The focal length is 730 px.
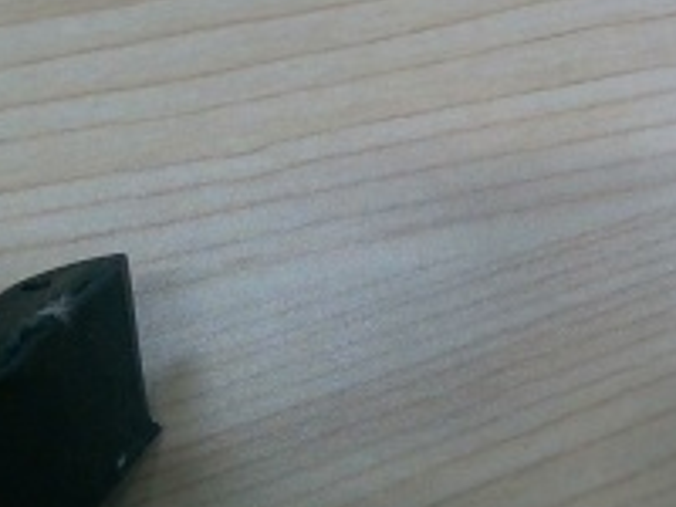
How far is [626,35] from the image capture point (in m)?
0.142

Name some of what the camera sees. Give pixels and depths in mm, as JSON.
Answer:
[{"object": "bench", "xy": [474, 113], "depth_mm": 137}]

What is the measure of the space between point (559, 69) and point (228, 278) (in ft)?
0.246

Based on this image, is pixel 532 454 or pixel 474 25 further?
pixel 474 25

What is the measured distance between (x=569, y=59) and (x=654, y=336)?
58 mm

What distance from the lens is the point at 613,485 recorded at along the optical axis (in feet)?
0.359

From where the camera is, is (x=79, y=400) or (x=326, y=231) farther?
(x=326, y=231)

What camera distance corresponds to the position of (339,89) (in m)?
0.142

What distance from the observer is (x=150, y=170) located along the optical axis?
138 mm

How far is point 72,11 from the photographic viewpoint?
6.06 inches

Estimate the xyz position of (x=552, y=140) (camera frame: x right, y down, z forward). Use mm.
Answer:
(40, -21, 134)

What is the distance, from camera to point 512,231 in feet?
0.417

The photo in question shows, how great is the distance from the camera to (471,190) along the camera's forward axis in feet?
0.429

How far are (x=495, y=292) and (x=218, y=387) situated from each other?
0.159 feet

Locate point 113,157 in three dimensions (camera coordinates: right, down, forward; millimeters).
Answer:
(-40, -18, 140)

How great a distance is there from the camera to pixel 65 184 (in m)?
0.138

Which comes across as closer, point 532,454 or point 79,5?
point 532,454

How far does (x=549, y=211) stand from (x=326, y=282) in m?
0.042
